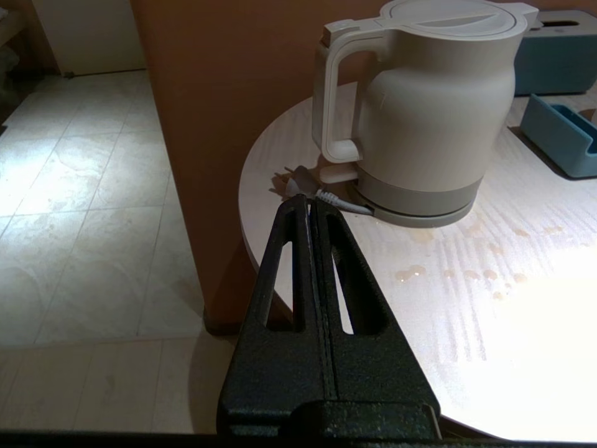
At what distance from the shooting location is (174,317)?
1137mm

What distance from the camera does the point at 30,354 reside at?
3.418 ft

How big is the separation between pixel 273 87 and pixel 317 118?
1.141 ft

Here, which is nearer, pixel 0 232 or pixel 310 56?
pixel 310 56

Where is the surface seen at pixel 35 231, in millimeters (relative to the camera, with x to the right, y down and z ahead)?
(-932, 25, 1371)

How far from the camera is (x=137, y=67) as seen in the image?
2.43m

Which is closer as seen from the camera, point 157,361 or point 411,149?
point 411,149

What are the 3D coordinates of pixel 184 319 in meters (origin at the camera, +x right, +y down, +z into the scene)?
(-0.327, 0.273, 1.135)

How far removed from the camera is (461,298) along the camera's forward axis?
1.160ft

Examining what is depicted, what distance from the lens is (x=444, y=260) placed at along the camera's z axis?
15.23 inches

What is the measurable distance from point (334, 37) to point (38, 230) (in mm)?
1432

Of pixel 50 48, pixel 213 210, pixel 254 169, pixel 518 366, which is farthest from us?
pixel 50 48

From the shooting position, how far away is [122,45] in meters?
2.33

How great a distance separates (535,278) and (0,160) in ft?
6.67

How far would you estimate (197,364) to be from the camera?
3.422ft

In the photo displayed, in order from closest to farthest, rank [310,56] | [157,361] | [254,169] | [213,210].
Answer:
[254,169], [310,56], [213,210], [157,361]

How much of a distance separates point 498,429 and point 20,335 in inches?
48.76

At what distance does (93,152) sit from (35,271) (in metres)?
0.68

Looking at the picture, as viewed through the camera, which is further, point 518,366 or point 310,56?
point 310,56

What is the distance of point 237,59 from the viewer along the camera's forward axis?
2.107 feet

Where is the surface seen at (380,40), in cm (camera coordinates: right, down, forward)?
(6.6, -14.8, 33.4)

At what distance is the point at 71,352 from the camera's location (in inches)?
41.34

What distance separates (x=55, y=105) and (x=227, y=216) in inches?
68.59
